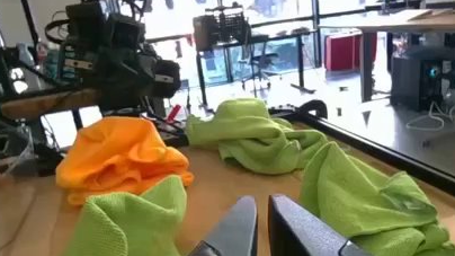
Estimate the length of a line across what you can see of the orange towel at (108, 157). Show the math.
Actual size ≈ 16.8 cm
Opposite edges: (57, 167), (169, 147)
Size in pixels = √((169 − 57)² + (167 − 147)²) = 114 px
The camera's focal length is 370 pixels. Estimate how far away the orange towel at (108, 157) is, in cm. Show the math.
Depth = focal length × actual size / size in pixels = 370 × 16.8 / 114 = 54.5 cm
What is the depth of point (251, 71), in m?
4.110
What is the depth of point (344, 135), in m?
0.664
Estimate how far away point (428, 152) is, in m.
2.620
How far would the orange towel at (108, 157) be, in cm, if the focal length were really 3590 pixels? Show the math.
Depth = focal length × actual size / size in pixels = 3590 × 16.8 / 114 = 529.1 cm
